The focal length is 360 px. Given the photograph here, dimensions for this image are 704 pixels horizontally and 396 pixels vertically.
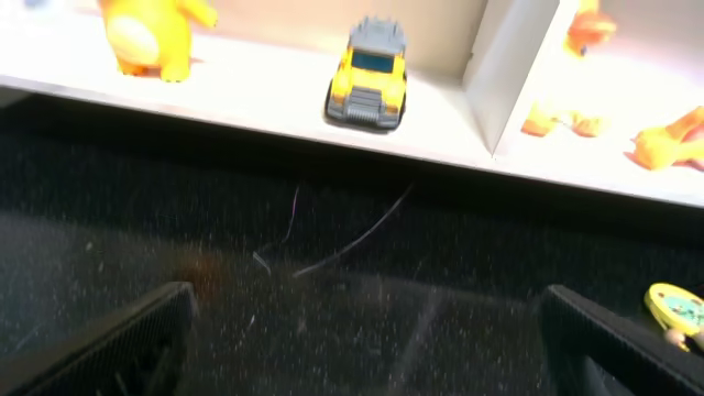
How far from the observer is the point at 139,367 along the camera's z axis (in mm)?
77

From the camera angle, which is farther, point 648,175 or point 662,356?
point 648,175

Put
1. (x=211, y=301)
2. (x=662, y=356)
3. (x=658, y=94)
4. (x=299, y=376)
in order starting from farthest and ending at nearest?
(x=658, y=94) > (x=211, y=301) > (x=299, y=376) > (x=662, y=356)

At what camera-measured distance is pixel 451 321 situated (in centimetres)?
26.8

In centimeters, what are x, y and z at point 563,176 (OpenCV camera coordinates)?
(17.2, -1.8, 27.7)

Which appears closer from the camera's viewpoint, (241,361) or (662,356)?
(662,356)

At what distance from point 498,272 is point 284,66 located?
29.5cm

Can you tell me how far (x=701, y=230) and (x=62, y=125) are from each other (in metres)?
0.750

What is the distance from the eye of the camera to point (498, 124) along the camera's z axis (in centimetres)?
27.6

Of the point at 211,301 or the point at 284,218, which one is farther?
the point at 284,218

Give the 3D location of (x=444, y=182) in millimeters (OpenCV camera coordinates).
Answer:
(118, -20, 418)

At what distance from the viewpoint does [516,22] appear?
280 mm

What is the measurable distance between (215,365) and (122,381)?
0.167 meters

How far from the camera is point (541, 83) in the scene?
0.244 metres

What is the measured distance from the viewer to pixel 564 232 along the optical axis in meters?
0.372

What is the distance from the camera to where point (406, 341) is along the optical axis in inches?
9.87

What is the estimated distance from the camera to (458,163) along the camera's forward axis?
0.932 feet

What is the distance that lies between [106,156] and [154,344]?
1.198 ft

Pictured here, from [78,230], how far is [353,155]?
0.930 feet

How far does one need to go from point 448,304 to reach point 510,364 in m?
0.058

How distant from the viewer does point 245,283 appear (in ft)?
0.890

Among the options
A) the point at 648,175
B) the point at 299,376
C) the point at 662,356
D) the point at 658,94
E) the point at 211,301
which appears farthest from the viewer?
the point at 658,94

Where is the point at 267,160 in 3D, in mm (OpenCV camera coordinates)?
(-87, -44, 408)
